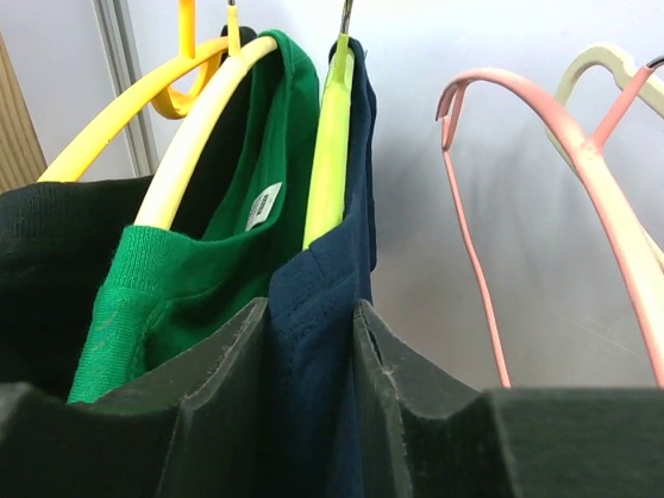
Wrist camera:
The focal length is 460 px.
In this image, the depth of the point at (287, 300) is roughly 0.126 meters.
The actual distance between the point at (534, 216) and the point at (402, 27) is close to 0.205 meters.
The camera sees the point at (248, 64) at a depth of 0.213 meters.
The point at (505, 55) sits 0.364 meters from the camera.
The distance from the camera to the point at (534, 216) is 0.417 meters.
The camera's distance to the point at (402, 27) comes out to 0.403 meters.
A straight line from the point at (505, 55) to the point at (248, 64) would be 0.241 meters long.
